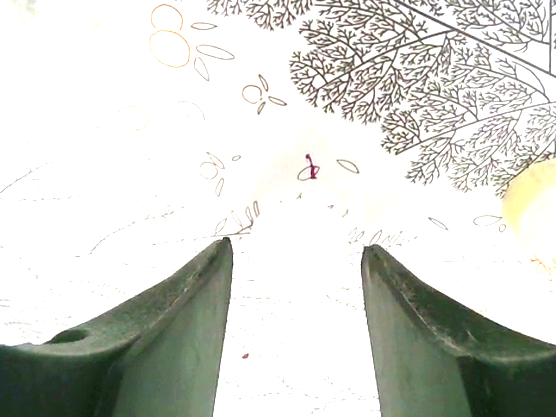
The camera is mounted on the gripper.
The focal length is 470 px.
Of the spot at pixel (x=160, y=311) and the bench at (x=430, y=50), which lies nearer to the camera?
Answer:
The spot at pixel (x=160, y=311).
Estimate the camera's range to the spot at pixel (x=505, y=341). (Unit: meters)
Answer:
Roughly 0.071 meters.
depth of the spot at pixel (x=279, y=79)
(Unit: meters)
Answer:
Roughly 0.126 meters.
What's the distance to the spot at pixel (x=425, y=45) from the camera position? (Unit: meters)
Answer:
Roughly 0.118 meters.
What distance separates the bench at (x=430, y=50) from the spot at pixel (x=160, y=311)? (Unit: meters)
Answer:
Roughly 0.091 meters.
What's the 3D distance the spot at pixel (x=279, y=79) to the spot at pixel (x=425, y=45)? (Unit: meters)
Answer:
Roughly 0.039 meters.
